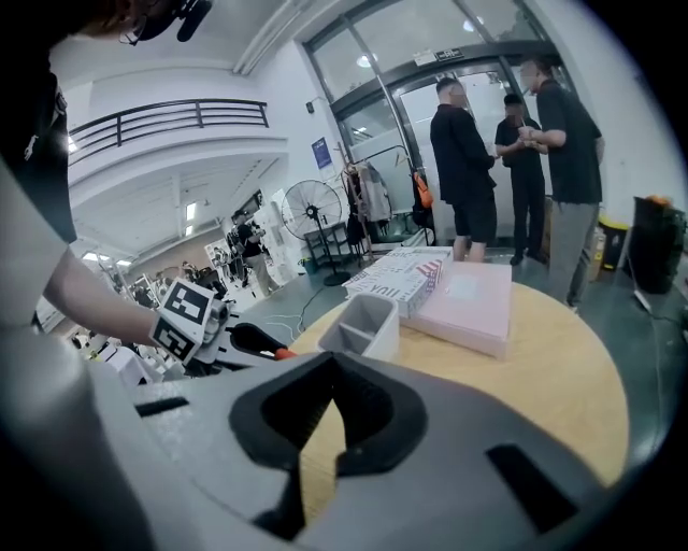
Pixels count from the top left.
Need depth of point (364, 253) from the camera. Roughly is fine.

273 cm

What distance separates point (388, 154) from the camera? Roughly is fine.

194 cm

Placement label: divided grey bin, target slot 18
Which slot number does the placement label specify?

The placement label specifies slot 18.

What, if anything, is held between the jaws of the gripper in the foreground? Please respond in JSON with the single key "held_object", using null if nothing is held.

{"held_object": null}

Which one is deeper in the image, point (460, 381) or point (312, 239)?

Point (312, 239)

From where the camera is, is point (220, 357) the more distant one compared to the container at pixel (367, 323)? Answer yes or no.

No

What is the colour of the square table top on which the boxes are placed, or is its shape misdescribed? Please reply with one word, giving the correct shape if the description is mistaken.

Round

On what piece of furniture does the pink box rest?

On the wooden table.

